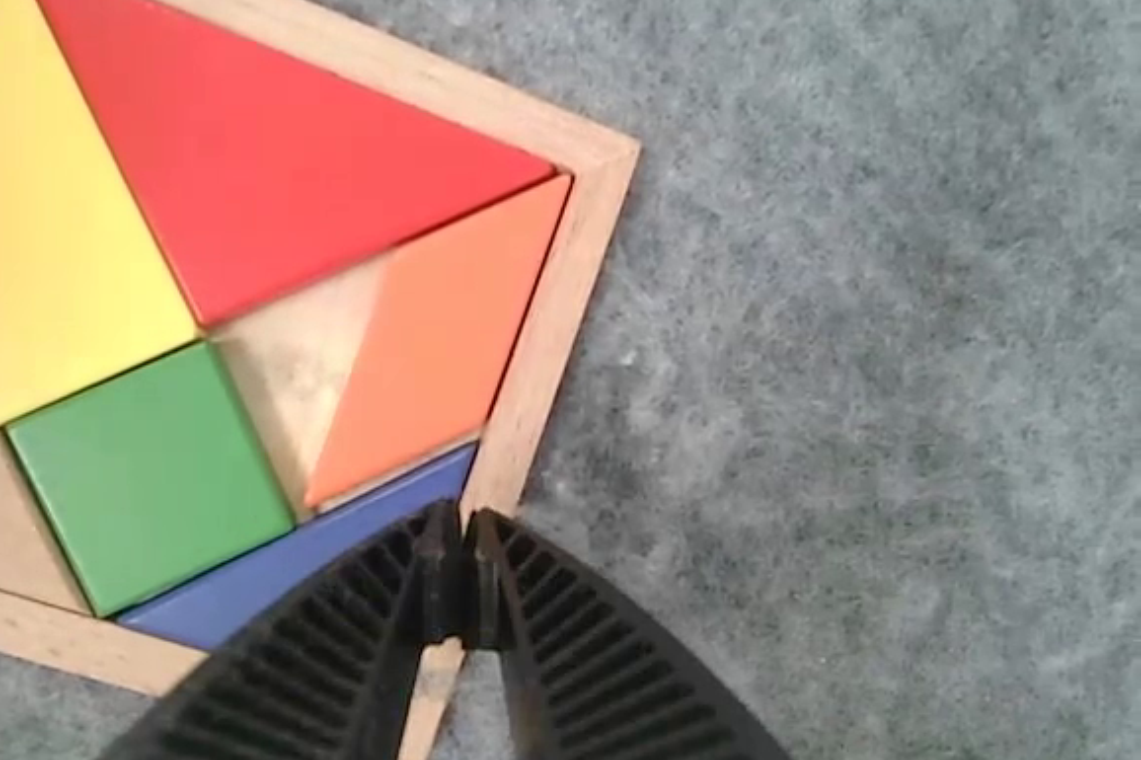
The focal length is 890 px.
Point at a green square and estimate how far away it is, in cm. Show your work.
Pixel: (145, 478)
Edges: (52, 524), (252, 428)
Apparent span = sqrt((252 - 52)^2 + (524 - 428)^2) = 222 px
Physical span ≈ 3.5 cm
Depth = focal length * physical span / apparent span = 890 * 3.5 / 222 = 14.0 cm
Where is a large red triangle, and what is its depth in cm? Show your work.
Pixel: (255, 152)
Edges: (190, 306), (291, 57)
Apparent span = sqrt((291 - 190)^2 + (306 - 57)^2) = 269 px
Physical span ≈ 4.6 cm
Depth = focal length * physical span / apparent span = 890 * 4.6 / 269 = 15.2 cm
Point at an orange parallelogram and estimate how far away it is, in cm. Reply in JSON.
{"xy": [433, 352], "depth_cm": 15.9}
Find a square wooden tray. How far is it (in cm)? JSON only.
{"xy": [549, 310], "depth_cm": 16.2}
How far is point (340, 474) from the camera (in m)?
0.157
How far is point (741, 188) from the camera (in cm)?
17.6
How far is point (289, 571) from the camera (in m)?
0.155
